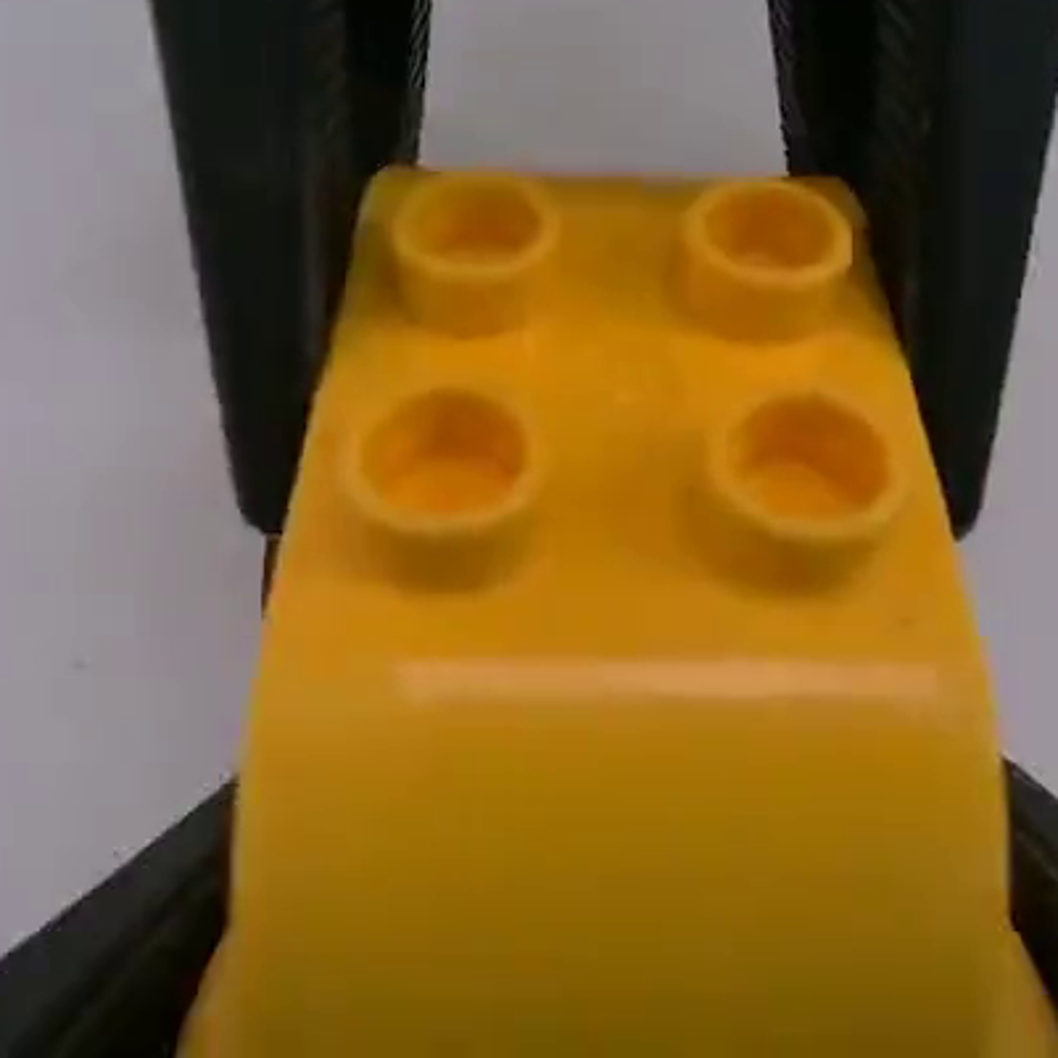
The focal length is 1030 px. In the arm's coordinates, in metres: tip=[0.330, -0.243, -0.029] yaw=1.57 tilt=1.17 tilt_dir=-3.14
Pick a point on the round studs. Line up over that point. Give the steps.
Round studs: pixel (803, 463)
Going straight down, the gripper lands at: (626, 808)
Offset right in the picture ≈ 0.010 m
Offset up in the picture ≈ 0.001 m
Picture right, in the arm's axes = (cos(yaw), sin(yaw)) = (cos(1.57), sin(1.57)) = (0.001, 1.000)
Picture up, in the arm's axes = (-sin(yaw), cos(yaw)) = (-1.000, 0.001)
Move = offset right × picture right + offset up × picture up = 0.010 × (0.001, 1.000) + 0.001 × (-1.000, 0.001) = (-0.001, 0.010) m
Goal = tip + move = (0.330, -0.243) + (-0.001, 0.010) = (0.329, -0.233) m
Distance to move = √((-0.001)² + 0.010²) = 0.010 m
Lined up before moving (within 0.02 m)? 0.010 < 0.02, so yes
